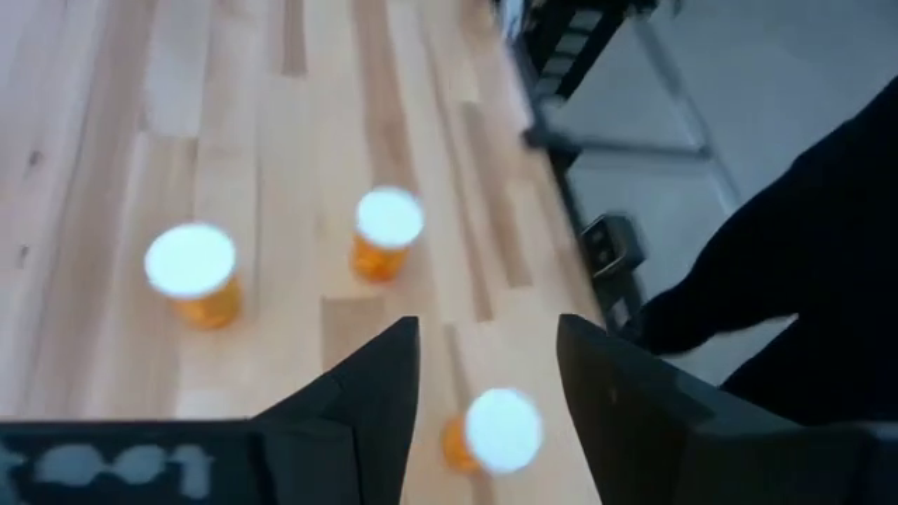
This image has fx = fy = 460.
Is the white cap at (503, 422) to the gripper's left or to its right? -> I'm going with right.
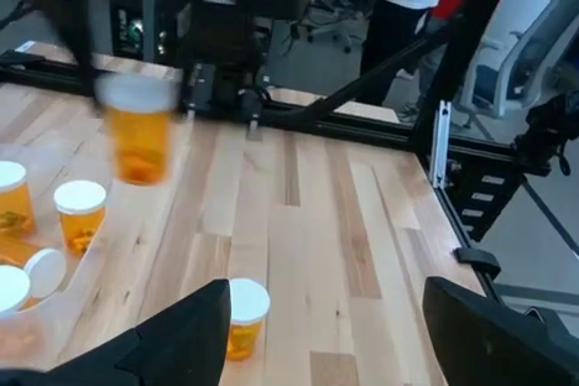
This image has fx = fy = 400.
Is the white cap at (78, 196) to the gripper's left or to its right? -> I'm going with left.
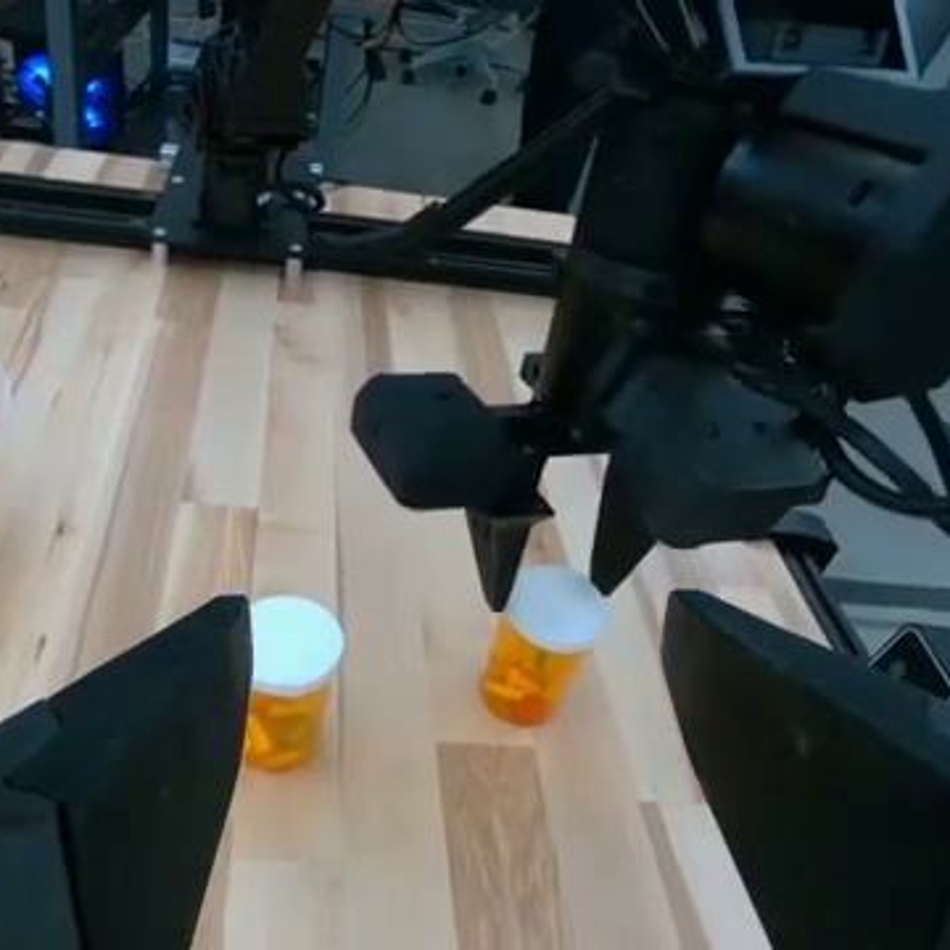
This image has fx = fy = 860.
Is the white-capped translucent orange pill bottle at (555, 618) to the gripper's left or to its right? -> I'm going with right.
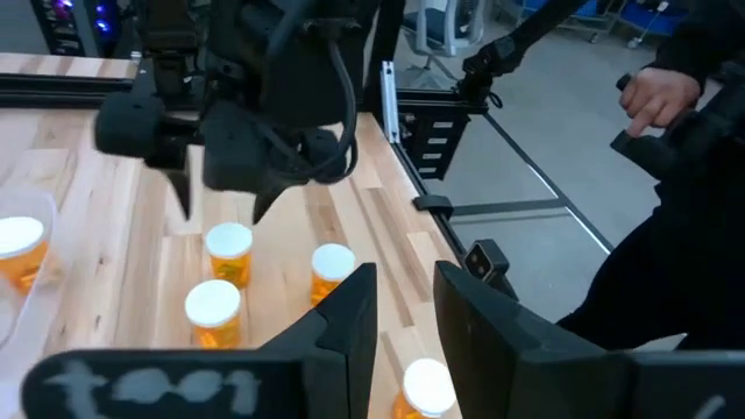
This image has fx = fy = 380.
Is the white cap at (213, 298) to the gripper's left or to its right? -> I'm going with left.
